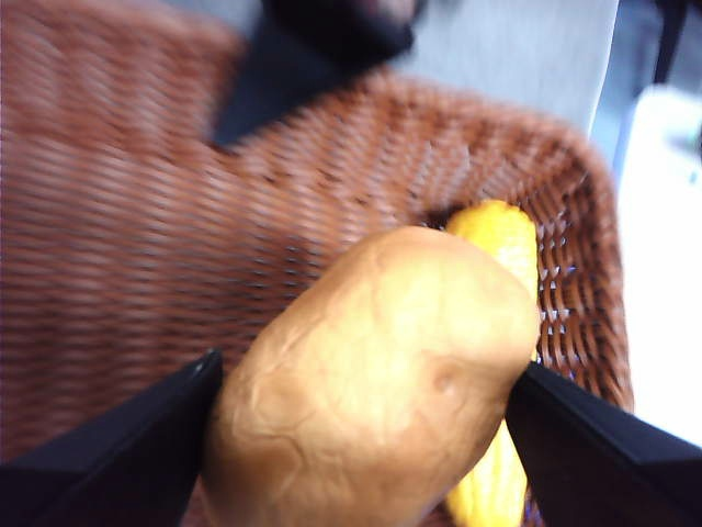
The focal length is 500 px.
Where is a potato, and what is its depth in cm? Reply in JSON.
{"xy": [378, 379], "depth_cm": 9.8}
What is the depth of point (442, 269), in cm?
11.1
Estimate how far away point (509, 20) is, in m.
0.445
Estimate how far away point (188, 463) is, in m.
0.114
